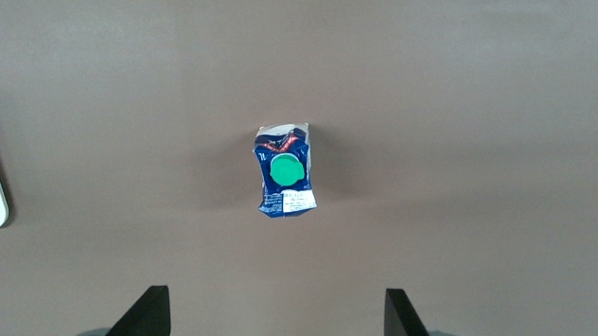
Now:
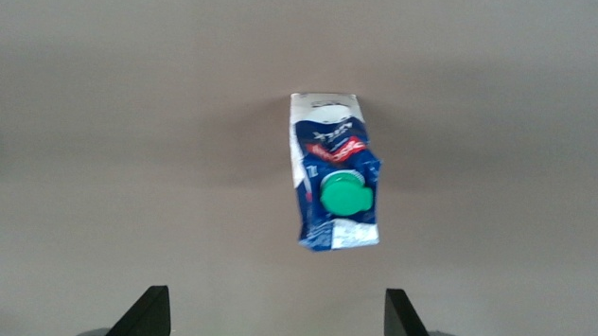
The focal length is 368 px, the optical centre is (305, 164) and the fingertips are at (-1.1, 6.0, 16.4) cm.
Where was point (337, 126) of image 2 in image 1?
[285, 135]
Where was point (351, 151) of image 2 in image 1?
[290, 143]
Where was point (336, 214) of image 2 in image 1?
[282, 186]
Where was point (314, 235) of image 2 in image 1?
[269, 202]
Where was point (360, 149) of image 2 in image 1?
[295, 140]
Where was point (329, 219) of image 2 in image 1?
[279, 191]
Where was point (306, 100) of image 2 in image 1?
[267, 128]
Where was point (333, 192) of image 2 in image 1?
[277, 168]
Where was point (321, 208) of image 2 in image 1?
[271, 183]
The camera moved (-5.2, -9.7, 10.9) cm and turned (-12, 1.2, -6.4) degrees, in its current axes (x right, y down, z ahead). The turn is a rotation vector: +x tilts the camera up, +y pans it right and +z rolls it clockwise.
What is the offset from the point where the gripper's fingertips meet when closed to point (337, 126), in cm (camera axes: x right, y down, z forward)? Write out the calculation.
Same point in image 1: (285, 135)
Lens distortion: small
Corrected for the turn = (285, 135) rotated by (12, -1.2, 6.4) degrees = (284, 52)
Shift in y = 52 - 126 = -74 px
Pixels from centre = 52 - 164 = -112 px
Depth = (focal length · move down - pixels from centre · move ahead) / shift = (368 · (-9.7) - (-112) · 10.9) / (-74) = (-3569.6 - (-1220.8)) / (-74) = -2348.8 / (-74) = 31.7 cm
Right of the camera = (x - centre x) · depth / focal length = (337 - 305) · 31.7 / 368 = 2.8 cm
Down from the camera = (y - centre y) · depth / focal length = (126 - 164) · 31.7 / 368 = -3.3 cm
Offset = (right, down, depth) - fingertips = (2.8, -3.3, 31.7) - (-1.1, 6.0, 16.4) = (3.9, -9.3, 15.3) cm
Between the fingers? no
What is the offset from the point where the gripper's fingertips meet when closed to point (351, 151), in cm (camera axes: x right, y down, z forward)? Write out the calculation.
Same point in image 1: (290, 143)
Lens distortion: small
Corrected for the turn = (290, 143) rotated by (12, -1.2, 6.4) degrees = (289, 62)
Shift in y = 62 - 151 = -89 px
Pixels from centre = 62 - 164 = -102 px
Depth = (focal length · move down - pixels from centre · move ahead) / shift = (368 · (-9.7) - (-102) · 10.9) / (-89) = (-3569.6 - (-1111.8)) / (-89) = -2457.8 / (-89) = 27.6 cm
Right of the camera = (x - centre x) · depth / focal length = (351 - 305) · 27.6 / 368 = 3.5 cm
Down from the camera = (y - centre y) · depth / focal length = (151 - 164) · 27.6 / 368 = -1.0 cm
Offset = (right, down, depth) - fingertips = (3.5, -1.0, 27.6) - (-1.1, 6.0, 16.4) = (4.6, -7.0, 11.2) cm
Between the fingers? no
